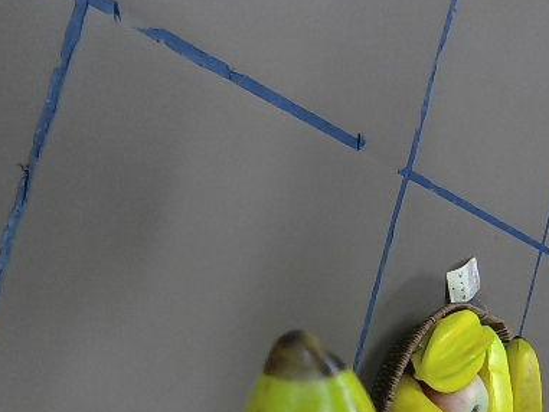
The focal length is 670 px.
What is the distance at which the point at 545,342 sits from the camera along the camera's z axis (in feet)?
3.453

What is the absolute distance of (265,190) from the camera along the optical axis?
53.3 cm

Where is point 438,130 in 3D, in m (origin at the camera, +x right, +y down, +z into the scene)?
(0.173, -0.080, 0.719)

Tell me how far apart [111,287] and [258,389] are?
326 mm

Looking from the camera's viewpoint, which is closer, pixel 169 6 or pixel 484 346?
pixel 169 6

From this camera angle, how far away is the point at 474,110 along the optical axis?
2.525ft

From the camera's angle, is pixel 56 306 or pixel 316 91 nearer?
pixel 56 306

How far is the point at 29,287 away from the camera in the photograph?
39.1 cm

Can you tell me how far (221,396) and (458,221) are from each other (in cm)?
38.4

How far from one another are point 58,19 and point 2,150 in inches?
3.24

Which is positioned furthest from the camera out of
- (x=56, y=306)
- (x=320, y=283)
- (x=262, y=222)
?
(x=320, y=283)

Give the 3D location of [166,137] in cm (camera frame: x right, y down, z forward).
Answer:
(-7.3, -4.6, 45.2)

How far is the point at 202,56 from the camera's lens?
1.525 feet

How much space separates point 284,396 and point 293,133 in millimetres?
438

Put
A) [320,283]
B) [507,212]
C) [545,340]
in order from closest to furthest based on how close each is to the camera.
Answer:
[320,283] < [507,212] < [545,340]

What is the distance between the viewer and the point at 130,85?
16.69 inches

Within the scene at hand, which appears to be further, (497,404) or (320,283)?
(497,404)

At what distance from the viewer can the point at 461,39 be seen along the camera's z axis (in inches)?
28.58

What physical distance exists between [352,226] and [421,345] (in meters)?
0.148

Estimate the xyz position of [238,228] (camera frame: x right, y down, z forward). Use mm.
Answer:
(-28, 17, 517)

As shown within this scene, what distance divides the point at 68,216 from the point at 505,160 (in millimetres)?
610

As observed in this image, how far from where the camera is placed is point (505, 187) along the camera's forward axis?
0.863 meters

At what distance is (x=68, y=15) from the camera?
1.265 feet
